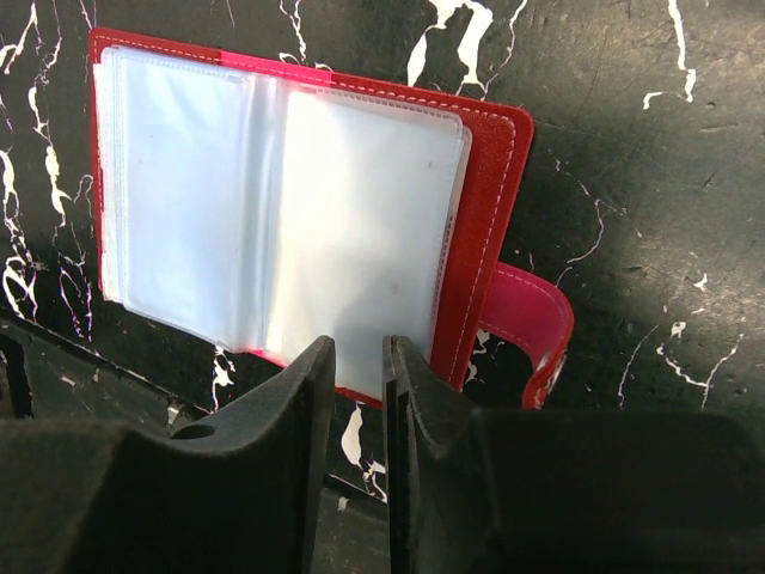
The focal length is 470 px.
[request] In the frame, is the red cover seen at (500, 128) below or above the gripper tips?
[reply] Above
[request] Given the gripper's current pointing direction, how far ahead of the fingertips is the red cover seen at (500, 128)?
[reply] About 23 millimetres
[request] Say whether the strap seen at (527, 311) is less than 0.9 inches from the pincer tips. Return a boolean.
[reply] False
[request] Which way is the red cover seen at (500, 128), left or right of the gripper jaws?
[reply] Right
